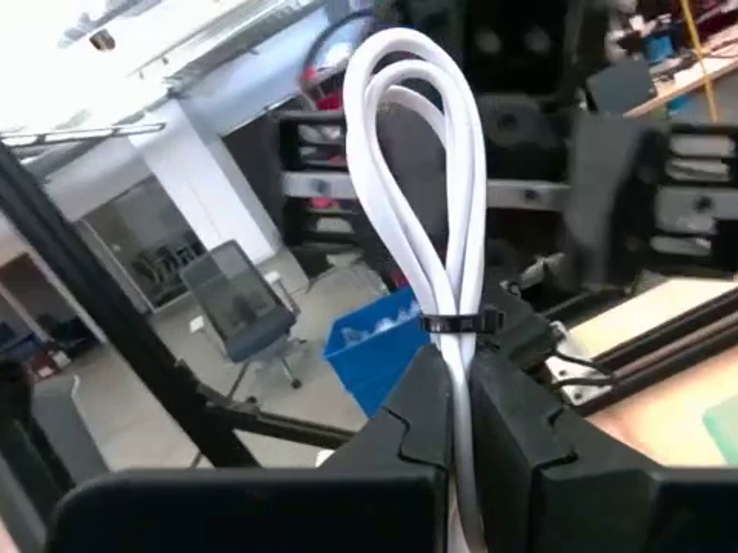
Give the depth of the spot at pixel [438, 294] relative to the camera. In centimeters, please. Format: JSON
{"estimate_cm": 9.8}
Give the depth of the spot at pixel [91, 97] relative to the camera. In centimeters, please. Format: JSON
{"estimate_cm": 455.3}
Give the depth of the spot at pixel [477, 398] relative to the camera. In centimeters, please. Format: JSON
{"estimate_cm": 8.4}
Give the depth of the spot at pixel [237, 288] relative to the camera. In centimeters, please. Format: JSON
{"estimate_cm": 365.0}
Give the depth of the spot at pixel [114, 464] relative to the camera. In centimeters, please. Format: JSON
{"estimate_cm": 365.8}
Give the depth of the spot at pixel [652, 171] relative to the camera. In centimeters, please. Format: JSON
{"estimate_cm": 16.1}
